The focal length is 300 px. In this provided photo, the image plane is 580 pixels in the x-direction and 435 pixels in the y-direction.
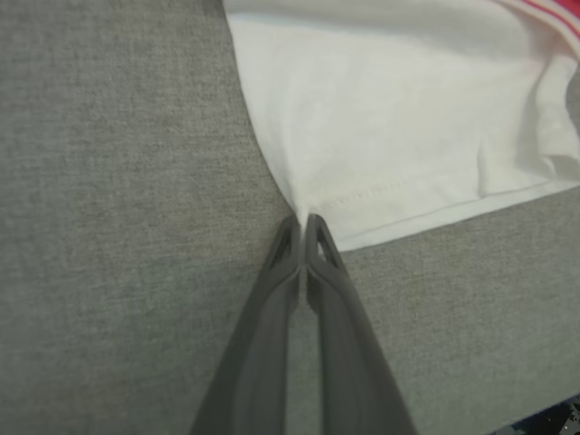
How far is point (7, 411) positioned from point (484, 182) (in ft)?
0.559

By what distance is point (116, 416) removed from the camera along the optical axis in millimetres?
88

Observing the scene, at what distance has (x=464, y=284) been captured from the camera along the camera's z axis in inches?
4.40

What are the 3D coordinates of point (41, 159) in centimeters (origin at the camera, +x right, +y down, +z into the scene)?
(-7.1, -1.7, 8.2)

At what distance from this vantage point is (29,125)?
0.268ft

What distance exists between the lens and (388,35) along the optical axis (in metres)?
0.102

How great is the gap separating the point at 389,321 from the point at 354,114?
7.5cm

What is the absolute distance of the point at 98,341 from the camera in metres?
0.086

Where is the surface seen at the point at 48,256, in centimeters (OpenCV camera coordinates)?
(-6.9, 1.1, 8.3)

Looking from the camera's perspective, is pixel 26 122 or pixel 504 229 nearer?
pixel 26 122

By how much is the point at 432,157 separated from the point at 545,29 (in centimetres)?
6.6

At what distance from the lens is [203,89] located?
3.62 inches

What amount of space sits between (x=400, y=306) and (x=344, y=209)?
41mm

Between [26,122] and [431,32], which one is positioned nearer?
[26,122]

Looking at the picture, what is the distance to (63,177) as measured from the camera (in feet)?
0.274

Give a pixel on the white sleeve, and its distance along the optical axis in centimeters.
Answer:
[391, 121], 10.6 centimeters

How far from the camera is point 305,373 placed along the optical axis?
0.100 metres

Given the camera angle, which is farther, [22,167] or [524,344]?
[524,344]
